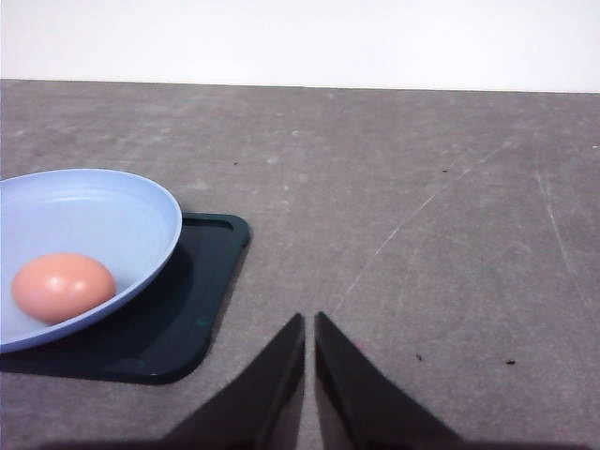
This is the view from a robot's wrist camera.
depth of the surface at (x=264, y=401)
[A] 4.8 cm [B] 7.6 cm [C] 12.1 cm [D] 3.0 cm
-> B
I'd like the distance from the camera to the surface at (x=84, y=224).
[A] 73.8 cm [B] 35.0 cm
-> B
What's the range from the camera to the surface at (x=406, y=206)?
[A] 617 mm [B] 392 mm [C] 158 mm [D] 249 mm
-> B
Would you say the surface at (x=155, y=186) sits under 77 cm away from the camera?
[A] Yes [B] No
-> A
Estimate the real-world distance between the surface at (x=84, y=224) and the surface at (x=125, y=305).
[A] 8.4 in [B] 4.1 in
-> B
